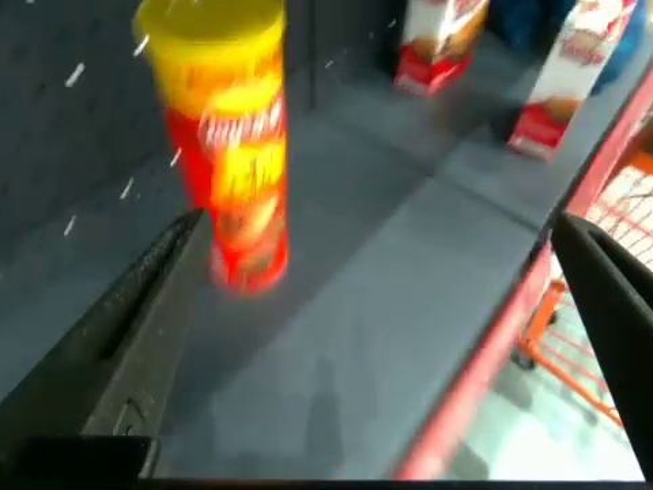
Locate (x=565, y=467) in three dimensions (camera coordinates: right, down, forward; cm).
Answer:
(64.1, 59.7, 114.7)

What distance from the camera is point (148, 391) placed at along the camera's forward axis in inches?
3.44

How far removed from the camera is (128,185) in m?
0.369

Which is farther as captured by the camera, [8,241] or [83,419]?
[8,241]

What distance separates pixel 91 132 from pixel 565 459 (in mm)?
1340

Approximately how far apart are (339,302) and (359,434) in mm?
101

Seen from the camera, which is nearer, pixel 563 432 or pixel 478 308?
pixel 478 308

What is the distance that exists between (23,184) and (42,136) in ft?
0.116

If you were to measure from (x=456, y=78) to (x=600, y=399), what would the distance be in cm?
112.9

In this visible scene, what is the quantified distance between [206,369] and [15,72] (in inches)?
8.48

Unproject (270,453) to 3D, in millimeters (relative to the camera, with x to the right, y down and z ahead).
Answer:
(-35, 132, 281)

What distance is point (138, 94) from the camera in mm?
333

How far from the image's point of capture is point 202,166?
257mm

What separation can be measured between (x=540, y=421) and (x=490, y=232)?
1.053 meters

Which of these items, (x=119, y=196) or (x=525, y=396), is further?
(x=525, y=396)

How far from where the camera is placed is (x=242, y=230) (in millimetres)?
299

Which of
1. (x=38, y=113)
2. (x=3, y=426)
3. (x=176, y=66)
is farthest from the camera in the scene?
(x=38, y=113)

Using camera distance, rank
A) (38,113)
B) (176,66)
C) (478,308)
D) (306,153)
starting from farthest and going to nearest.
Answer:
(306,153)
(478,308)
(38,113)
(176,66)

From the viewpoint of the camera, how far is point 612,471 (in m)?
1.152

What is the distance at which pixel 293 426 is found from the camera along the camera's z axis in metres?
0.291

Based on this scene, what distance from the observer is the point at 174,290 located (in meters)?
0.100

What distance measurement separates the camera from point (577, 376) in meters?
1.271

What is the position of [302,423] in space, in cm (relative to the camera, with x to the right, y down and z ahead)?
(-1.5, 11.8, 29.3)
